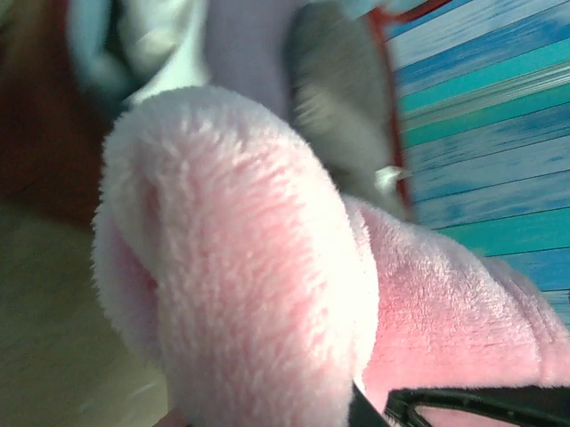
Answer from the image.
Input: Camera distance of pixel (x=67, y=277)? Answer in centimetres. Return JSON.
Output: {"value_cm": 19.9}
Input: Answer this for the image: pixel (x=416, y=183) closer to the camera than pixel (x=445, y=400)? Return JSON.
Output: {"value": false}
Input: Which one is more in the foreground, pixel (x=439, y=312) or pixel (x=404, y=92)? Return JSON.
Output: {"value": "pixel (x=439, y=312)"}
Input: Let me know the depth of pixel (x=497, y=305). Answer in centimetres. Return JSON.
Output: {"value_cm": 14.4}
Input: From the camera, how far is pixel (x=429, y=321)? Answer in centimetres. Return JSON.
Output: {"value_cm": 13.6}
